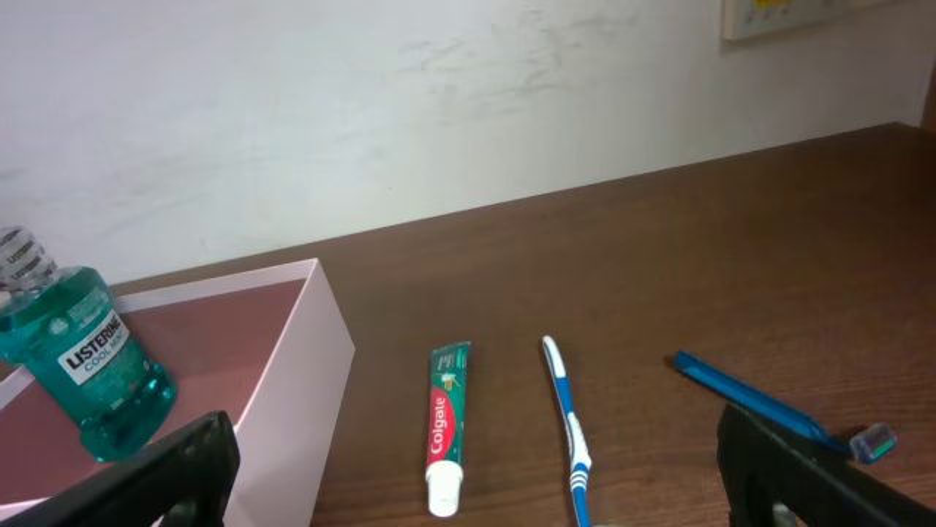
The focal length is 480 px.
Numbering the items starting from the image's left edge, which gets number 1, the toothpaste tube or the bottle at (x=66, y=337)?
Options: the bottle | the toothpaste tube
the bottle
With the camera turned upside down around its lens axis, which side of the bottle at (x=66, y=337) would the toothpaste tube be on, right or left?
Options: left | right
left
